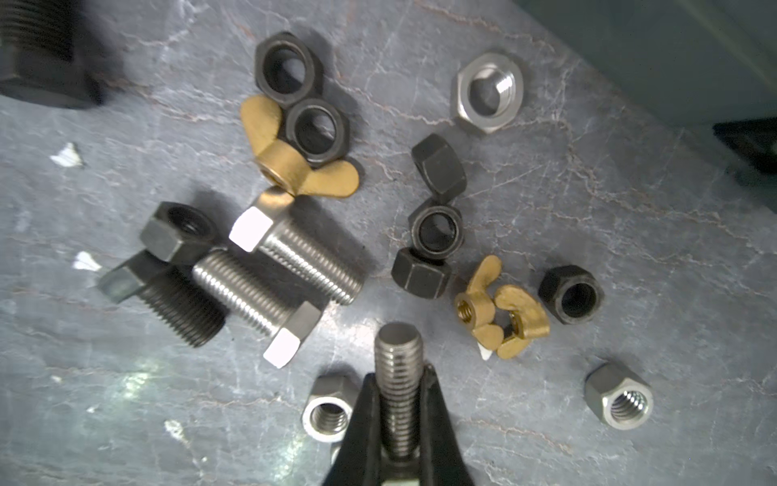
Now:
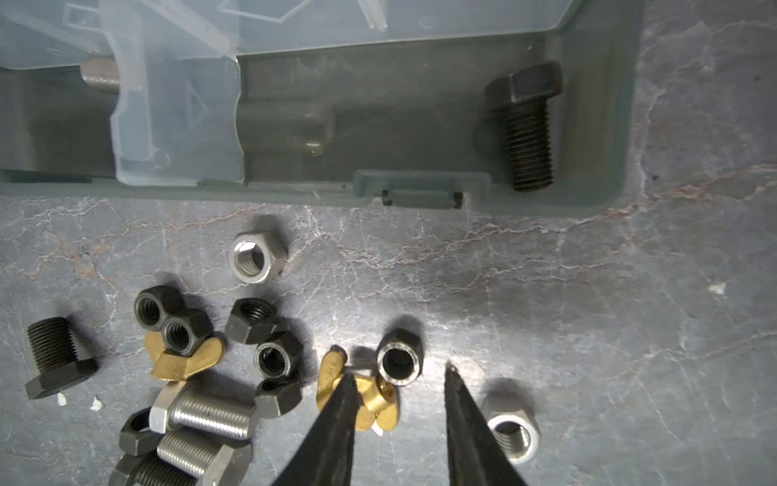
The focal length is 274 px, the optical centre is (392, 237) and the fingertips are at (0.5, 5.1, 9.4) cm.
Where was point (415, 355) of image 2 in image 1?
[597, 300]
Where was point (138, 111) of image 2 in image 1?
out of view
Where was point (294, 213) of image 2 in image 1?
[544, 74]
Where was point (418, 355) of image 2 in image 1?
[597, 301]
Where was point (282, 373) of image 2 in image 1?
[441, 251]
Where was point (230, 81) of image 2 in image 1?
out of view
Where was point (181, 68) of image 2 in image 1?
out of view
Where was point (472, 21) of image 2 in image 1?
out of view
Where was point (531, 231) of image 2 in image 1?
[740, 239]
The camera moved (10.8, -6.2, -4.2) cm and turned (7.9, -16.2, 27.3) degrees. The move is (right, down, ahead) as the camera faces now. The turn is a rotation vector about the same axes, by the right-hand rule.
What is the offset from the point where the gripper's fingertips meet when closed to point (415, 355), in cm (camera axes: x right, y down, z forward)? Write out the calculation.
In image 1: (597, 300)
Lens distortion: small
Without the rotation = (597, 300) rotated by (-7.9, 16.2, -27.3) degrees = (780, 205)
Parallax in x = 780 - 415 = 365 px
Pixels from centre = 780 - 392 = 388 px
Depth = (focal length * move right - pixels from centre * move ahead) / parallax = (274 * 10.8 - 388 * (-4.2)) / 365 = (2959.2 - (-1629.6)) / 365 = 4588.8 / 365 = 12.6 cm
Right of the camera ~ 1.1 cm
Down from the camera ~ 5.1 cm
Offset = (right, down, depth) - fingertips = (1.1, 5.1, 12.6) - (0.5, 5.1, 9.4) = (0.6, 0.0, 3.2) cm
Between the fingers? no
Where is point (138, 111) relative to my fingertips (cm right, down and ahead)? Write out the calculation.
In image 1: out of view, so can't triangulate
Depth ~ 9.2 cm
Right of the camera ~ -8.6 cm
Down from the camera ~ -4.0 cm
Offset = (right, down, depth) - fingertips = (-8.6, -4.0, 9.2) - (0.5, 5.1, 9.4) = (-9.1, -9.1, -0.2) cm
Between the fingers? no
